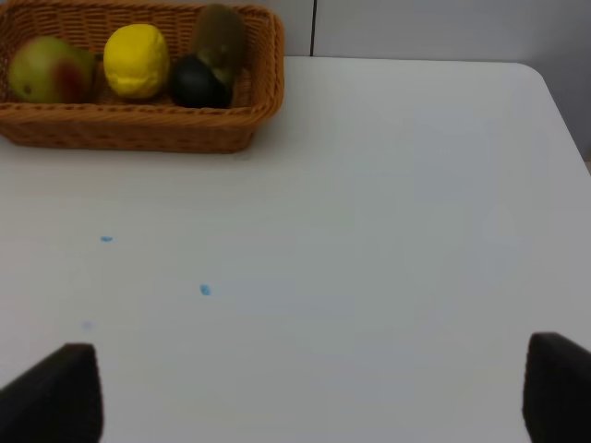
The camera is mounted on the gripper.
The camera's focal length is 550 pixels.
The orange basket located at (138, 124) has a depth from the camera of 48.9 cm.
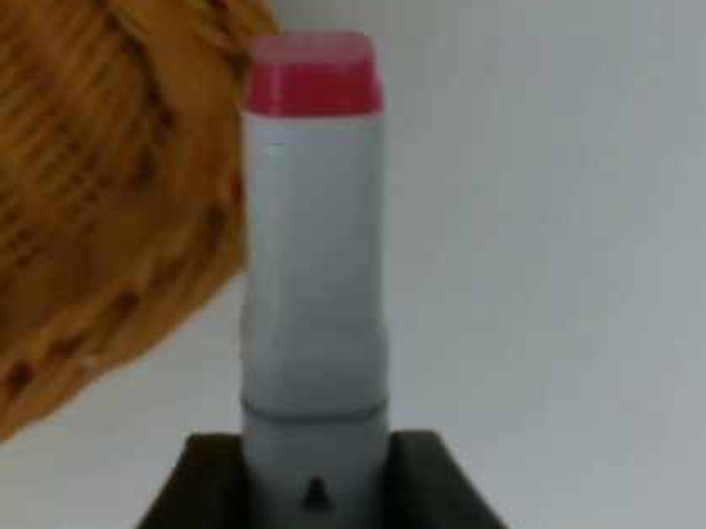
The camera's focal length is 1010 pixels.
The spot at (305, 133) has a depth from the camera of 9.6 cm.
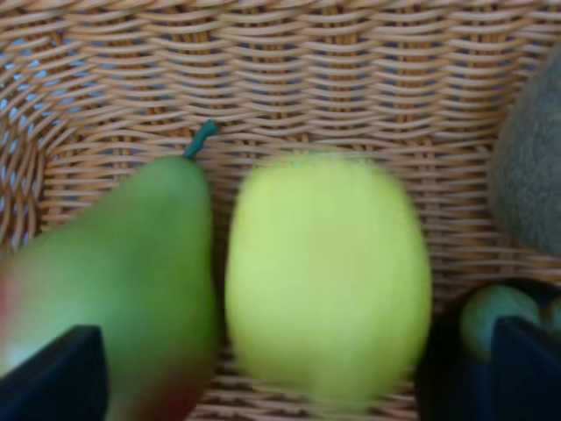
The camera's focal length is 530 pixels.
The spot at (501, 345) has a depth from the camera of 11.2 cm.
